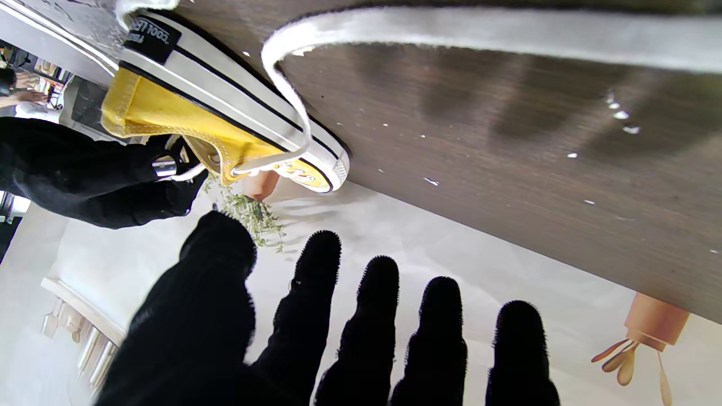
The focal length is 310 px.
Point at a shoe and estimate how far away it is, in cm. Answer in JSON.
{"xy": [189, 92], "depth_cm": 16.5}
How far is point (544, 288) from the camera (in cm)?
46.9
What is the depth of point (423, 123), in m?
0.164
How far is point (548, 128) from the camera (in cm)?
11.4
